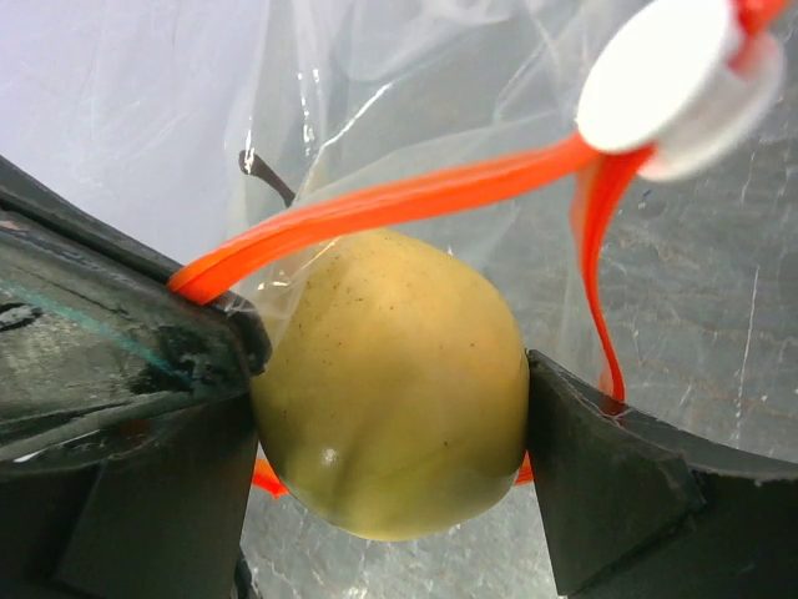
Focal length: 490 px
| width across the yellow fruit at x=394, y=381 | 66 mm |
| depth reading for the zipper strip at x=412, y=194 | 70 mm |
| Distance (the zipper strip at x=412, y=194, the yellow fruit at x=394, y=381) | 46 mm |
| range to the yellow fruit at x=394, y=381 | 103 mm |
